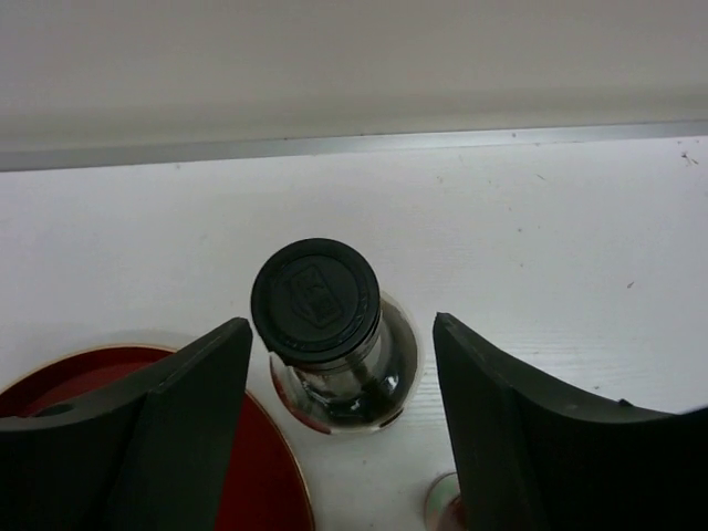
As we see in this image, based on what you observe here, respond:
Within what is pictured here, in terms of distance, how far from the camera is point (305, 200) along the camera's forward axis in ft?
1.298

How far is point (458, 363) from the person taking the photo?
0.373 feet

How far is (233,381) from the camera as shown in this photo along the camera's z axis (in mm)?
127

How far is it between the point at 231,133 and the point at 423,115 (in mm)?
190

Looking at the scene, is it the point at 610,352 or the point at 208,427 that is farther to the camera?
the point at 610,352

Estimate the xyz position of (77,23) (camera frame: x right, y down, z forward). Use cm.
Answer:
(-20.4, -18.0, 31.6)

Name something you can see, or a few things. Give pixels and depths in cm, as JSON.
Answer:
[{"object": "tall bottle", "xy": [318, 297], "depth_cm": 10.5}]

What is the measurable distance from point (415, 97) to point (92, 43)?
0.265 meters

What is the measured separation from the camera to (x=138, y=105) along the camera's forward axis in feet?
1.318

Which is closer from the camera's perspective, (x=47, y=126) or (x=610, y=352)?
(x=610, y=352)

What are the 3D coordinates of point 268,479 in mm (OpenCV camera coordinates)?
(-64, 152, 313)

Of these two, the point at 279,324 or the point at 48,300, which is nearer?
the point at 279,324

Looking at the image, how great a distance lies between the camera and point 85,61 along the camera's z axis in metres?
0.350

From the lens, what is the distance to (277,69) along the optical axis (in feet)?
1.180

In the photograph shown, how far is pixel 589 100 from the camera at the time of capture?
388 mm

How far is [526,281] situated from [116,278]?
352 mm

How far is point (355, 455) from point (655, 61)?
1.281 ft

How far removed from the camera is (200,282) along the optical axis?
37.4 centimetres
